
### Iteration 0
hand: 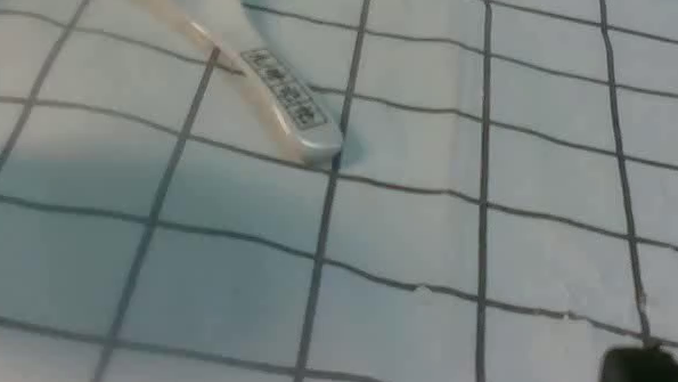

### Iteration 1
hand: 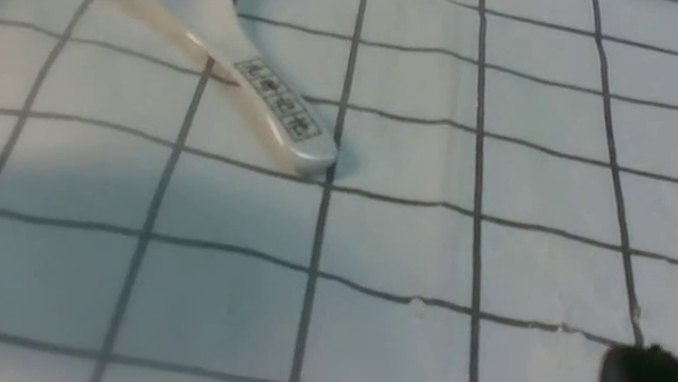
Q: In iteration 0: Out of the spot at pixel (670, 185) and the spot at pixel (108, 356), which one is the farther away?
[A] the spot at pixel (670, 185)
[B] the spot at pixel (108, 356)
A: [A]

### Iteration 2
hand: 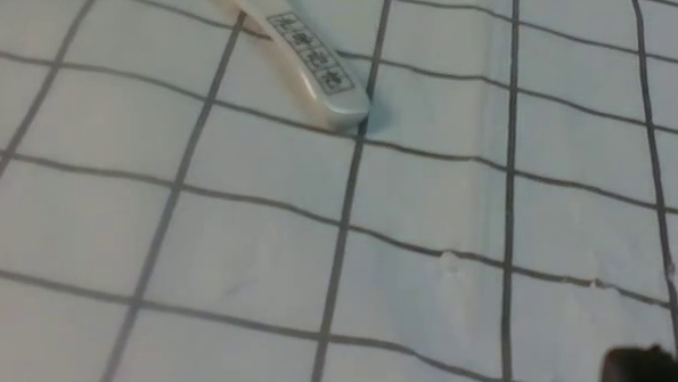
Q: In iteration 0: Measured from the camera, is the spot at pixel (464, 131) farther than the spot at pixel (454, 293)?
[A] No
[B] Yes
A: [B]
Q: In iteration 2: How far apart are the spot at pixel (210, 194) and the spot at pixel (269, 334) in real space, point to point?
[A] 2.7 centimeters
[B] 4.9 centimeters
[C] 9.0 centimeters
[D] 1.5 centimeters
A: [B]
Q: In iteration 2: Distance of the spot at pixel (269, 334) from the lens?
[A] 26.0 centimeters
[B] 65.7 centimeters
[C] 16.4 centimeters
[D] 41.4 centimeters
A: [A]
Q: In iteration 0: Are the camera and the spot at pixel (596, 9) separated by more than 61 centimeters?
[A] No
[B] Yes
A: [A]
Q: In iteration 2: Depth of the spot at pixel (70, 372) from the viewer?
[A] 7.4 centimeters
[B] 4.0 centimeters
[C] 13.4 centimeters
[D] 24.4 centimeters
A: [D]
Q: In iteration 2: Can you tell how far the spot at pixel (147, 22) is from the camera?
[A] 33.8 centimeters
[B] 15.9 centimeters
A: [A]
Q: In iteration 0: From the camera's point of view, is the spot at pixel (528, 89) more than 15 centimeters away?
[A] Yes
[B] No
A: [A]
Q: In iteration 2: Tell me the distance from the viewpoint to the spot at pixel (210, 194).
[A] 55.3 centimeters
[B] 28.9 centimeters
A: [B]
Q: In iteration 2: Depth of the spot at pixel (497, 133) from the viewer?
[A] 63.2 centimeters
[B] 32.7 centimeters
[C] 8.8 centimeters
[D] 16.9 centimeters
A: [B]
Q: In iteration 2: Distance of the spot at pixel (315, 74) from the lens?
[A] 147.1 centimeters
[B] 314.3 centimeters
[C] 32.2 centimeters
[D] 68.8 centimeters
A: [C]
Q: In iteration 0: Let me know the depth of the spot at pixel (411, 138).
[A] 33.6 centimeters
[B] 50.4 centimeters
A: [A]
